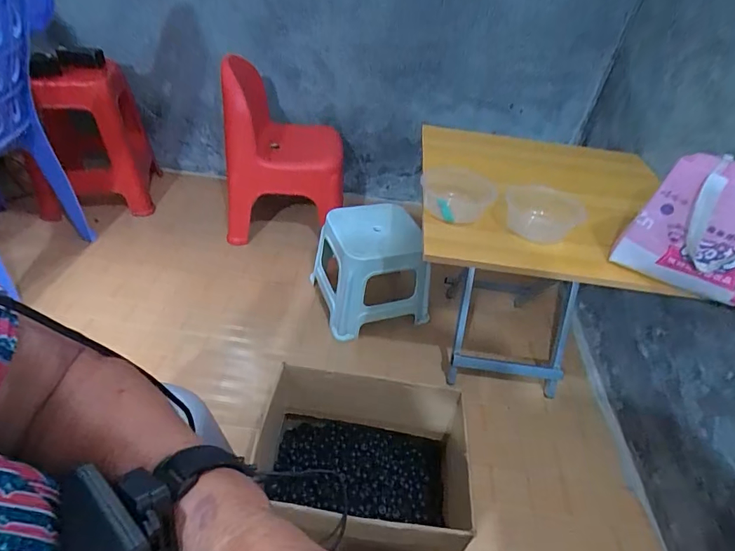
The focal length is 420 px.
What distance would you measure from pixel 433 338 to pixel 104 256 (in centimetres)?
108.3

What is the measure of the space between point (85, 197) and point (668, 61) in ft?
6.032

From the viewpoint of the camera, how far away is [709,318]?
2.855 feet

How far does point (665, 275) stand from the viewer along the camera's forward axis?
0.711m

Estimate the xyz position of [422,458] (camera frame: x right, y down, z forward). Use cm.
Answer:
(11.8, 39.4, 91.1)

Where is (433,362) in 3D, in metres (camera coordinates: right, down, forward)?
(0.183, 0.241, 1.171)

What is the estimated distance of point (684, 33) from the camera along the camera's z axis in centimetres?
110.6

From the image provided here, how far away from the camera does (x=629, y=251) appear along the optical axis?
2.397 ft

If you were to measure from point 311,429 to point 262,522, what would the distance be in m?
0.782

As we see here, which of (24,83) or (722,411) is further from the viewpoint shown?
(24,83)

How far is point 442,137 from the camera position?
113.0 cm

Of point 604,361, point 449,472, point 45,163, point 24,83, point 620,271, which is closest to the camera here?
point 620,271

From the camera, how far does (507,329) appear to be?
133.8 centimetres

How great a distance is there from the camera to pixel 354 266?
1100 millimetres

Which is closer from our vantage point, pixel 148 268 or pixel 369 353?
pixel 369 353

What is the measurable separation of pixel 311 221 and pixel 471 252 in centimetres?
91.7

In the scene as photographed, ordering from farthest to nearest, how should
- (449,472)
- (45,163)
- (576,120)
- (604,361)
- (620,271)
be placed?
(576,120) > (604,361) > (45,163) > (449,472) > (620,271)

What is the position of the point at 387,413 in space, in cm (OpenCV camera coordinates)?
(4.0, 28.0, 85.8)

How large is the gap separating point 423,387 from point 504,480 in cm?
38.3

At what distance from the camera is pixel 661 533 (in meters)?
0.935

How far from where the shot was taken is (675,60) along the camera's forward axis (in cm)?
112.1

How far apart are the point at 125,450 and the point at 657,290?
820 mm

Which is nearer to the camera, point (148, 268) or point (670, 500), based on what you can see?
point (670, 500)
